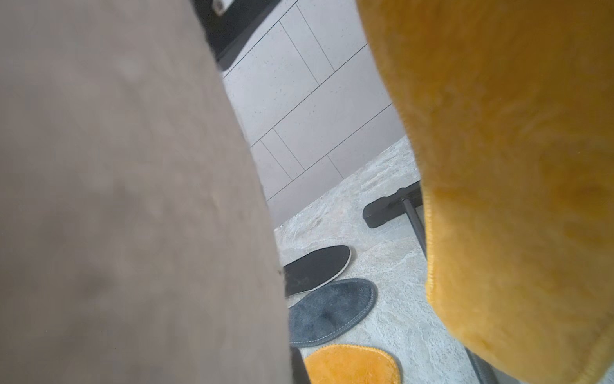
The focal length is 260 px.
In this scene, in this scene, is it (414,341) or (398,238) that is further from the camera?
(398,238)

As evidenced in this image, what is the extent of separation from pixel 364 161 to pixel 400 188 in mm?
224

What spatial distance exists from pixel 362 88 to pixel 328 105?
75 millimetres

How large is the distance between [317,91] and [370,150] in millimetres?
179

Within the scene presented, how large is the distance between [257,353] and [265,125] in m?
0.566

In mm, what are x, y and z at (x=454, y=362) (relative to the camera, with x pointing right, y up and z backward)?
(141, -154, -263)

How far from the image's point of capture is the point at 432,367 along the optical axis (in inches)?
10.65

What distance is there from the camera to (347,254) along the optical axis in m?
0.430

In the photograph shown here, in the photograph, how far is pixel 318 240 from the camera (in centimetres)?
51.4

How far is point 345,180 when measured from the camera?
1.948ft

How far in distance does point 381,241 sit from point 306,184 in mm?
290

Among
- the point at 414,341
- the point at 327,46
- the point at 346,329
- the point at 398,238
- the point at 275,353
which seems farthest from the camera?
the point at 327,46

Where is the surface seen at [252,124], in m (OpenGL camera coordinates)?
(-0.124, 0.139, -0.587)

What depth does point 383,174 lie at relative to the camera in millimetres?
528

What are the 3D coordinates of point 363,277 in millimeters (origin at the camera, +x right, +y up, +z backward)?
(81, -118, -391)

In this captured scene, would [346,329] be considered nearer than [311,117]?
Yes

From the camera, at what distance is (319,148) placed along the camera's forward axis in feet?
2.069

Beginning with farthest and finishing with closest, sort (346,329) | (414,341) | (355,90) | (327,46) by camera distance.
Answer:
(355,90) > (327,46) > (346,329) > (414,341)

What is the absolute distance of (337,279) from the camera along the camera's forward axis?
1.346 feet

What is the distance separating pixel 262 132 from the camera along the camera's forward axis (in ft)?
1.962

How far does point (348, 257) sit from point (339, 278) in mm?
34

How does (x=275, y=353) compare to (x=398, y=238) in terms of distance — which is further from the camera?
(x=398, y=238)

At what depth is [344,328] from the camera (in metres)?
0.349
